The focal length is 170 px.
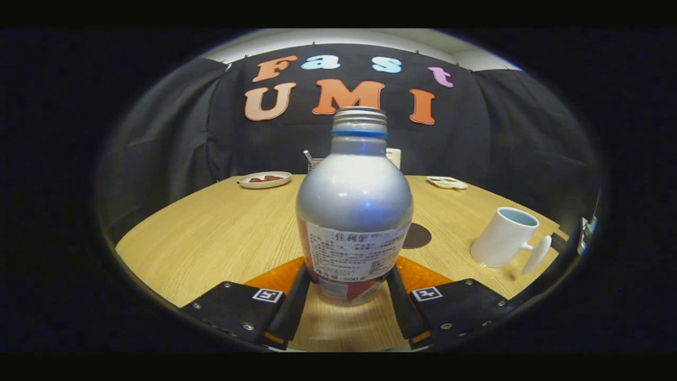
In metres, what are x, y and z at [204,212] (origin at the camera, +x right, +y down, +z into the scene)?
(-0.334, 0.041, 0.319)

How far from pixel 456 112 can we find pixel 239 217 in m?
0.948

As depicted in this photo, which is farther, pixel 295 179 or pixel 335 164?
pixel 295 179

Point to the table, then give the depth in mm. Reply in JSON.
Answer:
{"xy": [221, 232], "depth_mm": 244}

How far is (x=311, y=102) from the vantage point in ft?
2.112

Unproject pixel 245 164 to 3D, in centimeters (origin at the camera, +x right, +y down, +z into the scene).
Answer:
(-49.2, -19.3, 76.7)

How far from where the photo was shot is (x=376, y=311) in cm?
12.1

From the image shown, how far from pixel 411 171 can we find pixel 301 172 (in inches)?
19.53

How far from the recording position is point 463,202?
38.4 centimetres

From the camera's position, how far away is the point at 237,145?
0.732 meters

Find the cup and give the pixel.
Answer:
[503, 238]

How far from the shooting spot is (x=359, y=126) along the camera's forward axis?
7.9cm

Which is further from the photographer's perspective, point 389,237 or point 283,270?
point 283,270

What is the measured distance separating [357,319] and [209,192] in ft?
2.030

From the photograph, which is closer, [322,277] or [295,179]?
[322,277]

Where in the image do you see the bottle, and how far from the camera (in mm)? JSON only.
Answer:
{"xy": [354, 212], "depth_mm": 76}

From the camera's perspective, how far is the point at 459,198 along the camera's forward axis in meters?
0.424

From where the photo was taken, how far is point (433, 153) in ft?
2.242

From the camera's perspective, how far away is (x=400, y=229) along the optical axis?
0.085m

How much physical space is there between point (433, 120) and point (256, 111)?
820mm
